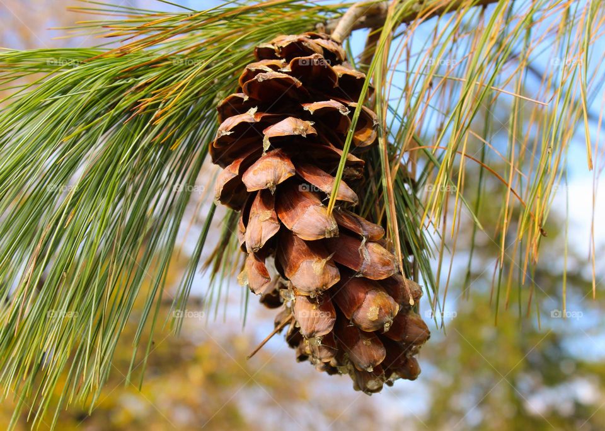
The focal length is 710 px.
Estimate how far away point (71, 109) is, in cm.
29.7
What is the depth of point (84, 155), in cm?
29.4
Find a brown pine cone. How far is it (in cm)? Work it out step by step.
Position in the image: (299, 222)
Edge pixels: (263, 45), (367, 390)
Apparent size = √((367 - 263)² + (390 - 45)²) = 360 px
Real size ≈ 14.5 cm
Depth = focal length · real size / apparent size = 710 · 14.5 / 360 = 28.6 cm
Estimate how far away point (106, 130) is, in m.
0.305
